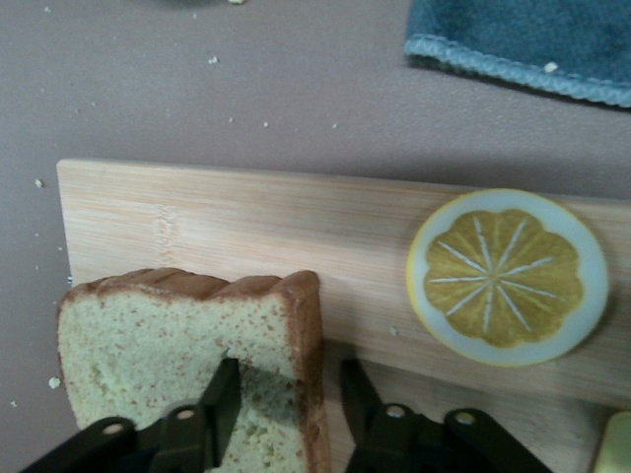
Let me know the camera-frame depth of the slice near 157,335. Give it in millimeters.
approximately 166 mm
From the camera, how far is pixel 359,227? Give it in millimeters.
approximately 139 mm
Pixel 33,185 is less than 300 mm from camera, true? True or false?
true
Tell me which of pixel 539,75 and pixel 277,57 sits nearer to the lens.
pixel 539,75
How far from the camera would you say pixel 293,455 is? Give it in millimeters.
approximately 152 mm
